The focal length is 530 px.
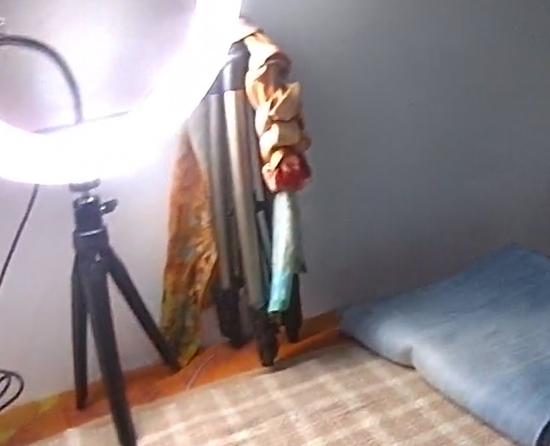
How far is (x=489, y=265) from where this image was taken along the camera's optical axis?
0.54 meters

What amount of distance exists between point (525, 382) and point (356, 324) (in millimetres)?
190

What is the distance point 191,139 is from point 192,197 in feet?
0.18

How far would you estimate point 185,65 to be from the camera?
405mm

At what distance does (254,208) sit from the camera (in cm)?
44.6

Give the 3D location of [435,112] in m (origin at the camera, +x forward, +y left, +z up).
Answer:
(0.567, -0.173, 0.130)

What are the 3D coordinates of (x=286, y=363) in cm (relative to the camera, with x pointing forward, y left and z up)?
(47.4, -0.9, -12.8)

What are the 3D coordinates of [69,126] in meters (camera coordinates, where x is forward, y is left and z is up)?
(0.378, 0.159, 0.079)

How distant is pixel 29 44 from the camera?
1.152 feet

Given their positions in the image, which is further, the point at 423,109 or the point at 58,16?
the point at 423,109

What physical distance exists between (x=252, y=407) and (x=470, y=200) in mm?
371

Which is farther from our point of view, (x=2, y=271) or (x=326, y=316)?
(x=326, y=316)

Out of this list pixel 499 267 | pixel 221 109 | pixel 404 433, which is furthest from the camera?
pixel 499 267

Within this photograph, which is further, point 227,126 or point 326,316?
point 326,316

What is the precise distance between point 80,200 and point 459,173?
419 millimetres

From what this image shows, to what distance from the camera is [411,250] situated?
602mm

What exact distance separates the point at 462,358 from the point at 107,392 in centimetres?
28.8

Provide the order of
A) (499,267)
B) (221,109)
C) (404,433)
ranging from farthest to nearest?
1. (499,267)
2. (221,109)
3. (404,433)

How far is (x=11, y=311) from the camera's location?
44.5cm

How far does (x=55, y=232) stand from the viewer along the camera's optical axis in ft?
1.47

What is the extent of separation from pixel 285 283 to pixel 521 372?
20.4 centimetres

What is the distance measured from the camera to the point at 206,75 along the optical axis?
16.37 inches

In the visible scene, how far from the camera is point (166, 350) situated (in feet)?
1.60
